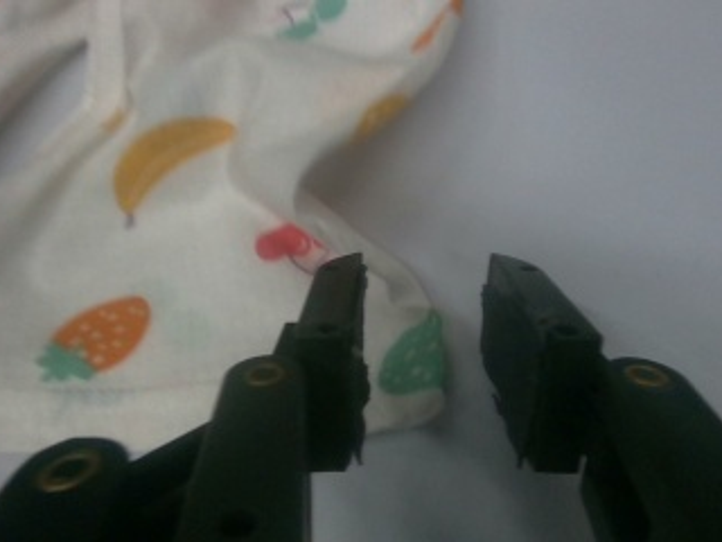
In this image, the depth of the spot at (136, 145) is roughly 146 millimetres.
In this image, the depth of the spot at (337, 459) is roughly 79 millimetres.
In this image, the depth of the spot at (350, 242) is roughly 134 millimetres.
